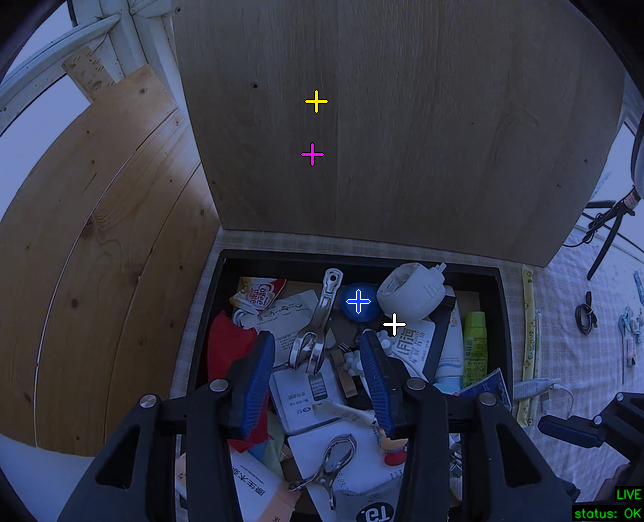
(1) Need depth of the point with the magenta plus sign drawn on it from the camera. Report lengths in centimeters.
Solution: 24.7
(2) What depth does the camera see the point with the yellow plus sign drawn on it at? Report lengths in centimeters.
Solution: 20.0
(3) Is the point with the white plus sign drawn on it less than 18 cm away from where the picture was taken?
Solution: No
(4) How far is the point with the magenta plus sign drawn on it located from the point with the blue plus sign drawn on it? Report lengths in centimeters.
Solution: 17.3
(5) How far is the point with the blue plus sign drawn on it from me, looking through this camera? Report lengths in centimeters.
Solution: 27.9
